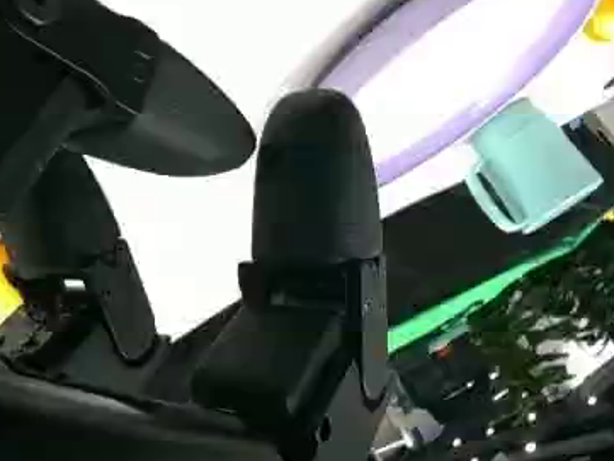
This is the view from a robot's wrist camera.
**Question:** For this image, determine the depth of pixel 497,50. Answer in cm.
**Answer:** Approximately 40.0 centimeters

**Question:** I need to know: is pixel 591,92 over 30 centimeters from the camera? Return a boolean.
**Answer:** True

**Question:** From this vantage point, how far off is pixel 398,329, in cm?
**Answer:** Approximately 100.7 centimeters

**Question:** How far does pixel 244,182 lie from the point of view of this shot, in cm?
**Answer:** Approximately 36.6 centimeters

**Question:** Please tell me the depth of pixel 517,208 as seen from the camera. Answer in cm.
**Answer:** Approximately 57.0 centimeters

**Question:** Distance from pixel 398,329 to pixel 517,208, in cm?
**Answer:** Approximately 47.0 centimeters

